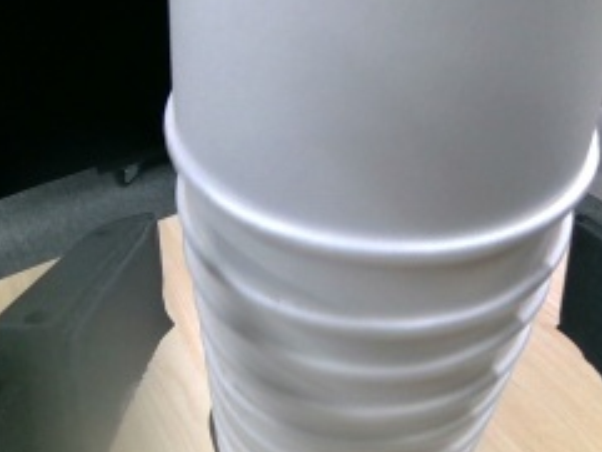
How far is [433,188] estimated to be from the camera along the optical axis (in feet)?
0.212

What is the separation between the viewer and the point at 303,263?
0.072 m

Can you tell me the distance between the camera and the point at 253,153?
67 millimetres

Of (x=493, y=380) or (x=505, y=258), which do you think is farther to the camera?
(x=493, y=380)

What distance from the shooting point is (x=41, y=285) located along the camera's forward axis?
0.241ft

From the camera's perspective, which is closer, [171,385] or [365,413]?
[365,413]

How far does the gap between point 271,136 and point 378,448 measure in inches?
2.44

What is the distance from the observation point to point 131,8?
123.2 centimetres

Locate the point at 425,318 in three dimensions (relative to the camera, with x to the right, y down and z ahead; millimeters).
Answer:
(18, 13, 76)

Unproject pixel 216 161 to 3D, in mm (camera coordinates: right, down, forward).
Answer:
(-11, -9, 72)

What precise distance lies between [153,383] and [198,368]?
0.031 meters

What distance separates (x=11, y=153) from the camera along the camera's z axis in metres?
1.297

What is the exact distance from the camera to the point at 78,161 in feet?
4.603

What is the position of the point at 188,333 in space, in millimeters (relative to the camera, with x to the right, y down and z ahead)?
(-81, 78, 399)

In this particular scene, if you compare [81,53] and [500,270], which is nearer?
[500,270]

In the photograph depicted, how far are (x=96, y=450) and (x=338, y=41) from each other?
0.059 m

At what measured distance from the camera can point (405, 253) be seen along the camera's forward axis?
0.224ft

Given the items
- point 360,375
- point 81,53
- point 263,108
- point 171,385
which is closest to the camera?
point 263,108

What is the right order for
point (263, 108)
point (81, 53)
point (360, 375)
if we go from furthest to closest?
point (81, 53) > point (360, 375) > point (263, 108)

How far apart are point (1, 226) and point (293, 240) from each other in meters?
1.550

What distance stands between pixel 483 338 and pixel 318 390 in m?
0.027

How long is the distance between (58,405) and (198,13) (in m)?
0.051

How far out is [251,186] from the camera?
0.070 metres
